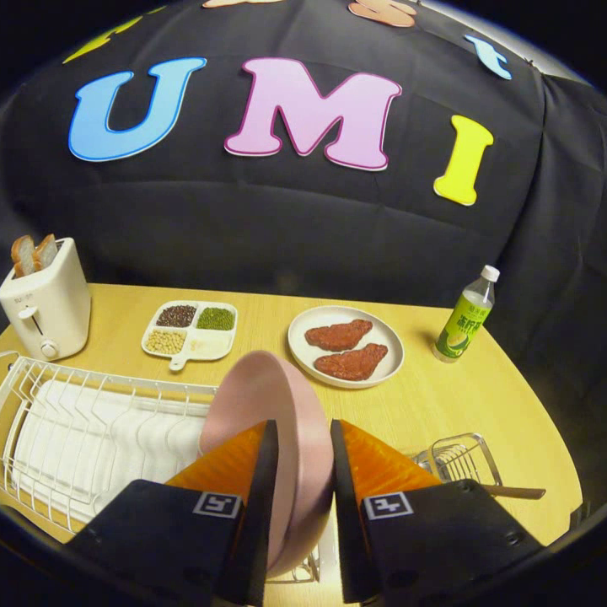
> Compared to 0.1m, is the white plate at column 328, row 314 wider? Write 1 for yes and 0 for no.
1
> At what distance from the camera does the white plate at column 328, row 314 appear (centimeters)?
roughly 50.3cm
